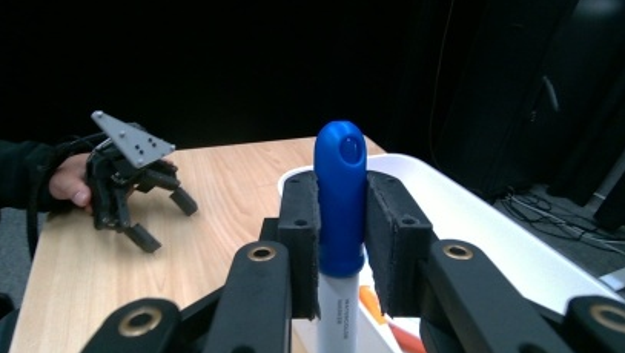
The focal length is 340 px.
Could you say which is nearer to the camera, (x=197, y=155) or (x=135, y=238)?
(x=135, y=238)

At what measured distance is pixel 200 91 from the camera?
3.321 ft

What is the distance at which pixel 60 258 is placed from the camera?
0.380 m

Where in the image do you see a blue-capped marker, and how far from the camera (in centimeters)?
(340, 221), 10.3 centimeters

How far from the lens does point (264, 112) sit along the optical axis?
1.153 meters

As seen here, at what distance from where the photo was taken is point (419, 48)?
4.409 ft

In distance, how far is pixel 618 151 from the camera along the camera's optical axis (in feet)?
5.500

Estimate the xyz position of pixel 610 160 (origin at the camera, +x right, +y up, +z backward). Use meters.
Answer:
(1.539, 0.084, -1.710)

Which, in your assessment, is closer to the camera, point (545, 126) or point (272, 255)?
point (272, 255)

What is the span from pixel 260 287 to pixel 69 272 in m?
0.409

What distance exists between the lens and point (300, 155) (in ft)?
2.159

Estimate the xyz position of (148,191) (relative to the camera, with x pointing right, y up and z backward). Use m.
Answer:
(-0.227, -0.020, -0.460)

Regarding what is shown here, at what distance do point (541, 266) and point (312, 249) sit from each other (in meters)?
0.288

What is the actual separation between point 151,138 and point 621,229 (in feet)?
7.279

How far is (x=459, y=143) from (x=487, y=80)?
30.9cm

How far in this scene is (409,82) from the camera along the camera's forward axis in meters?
1.418

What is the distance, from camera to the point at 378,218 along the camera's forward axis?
8.7cm

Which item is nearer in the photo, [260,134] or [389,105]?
[260,134]
